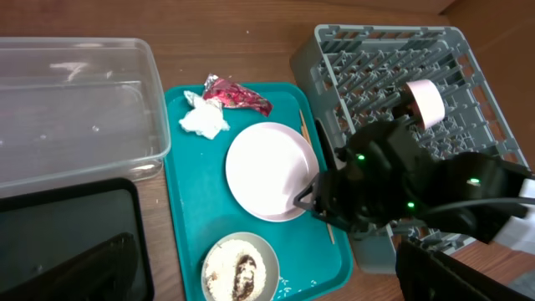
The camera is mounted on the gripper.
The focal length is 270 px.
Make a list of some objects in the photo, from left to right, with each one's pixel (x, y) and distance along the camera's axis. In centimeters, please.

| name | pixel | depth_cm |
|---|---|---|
| clear plastic bin | [73, 110] | 42.6 |
| teal tray | [204, 209] | 45.5 |
| crumpled white tissue | [206, 119] | 47.2 |
| red foil wrapper | [231, 94] | 51.0 |
| white bowl with food | [243, 266] | 43.0 |
| gray dish rack | [351, 77] | 60.4 |

